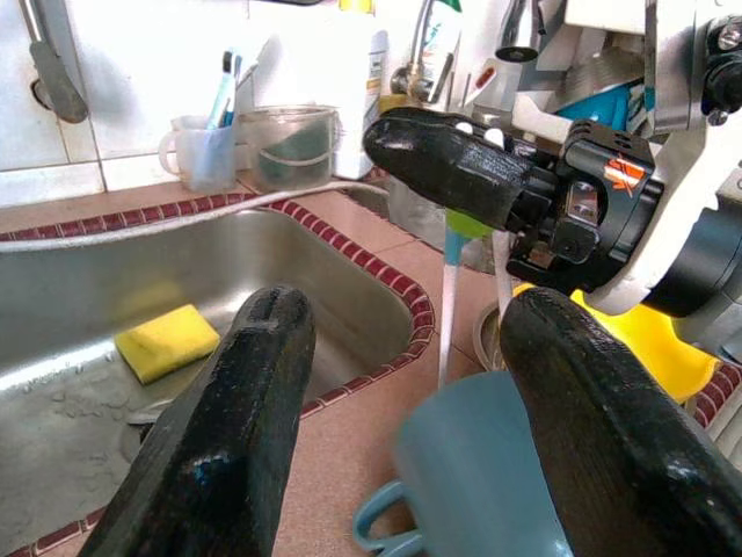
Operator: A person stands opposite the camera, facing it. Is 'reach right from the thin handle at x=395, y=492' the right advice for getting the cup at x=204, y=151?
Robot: Yes
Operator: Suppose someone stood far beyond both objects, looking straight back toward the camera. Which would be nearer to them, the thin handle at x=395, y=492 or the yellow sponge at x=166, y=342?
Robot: The yellow sponge
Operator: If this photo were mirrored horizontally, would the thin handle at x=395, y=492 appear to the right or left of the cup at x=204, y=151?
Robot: Left
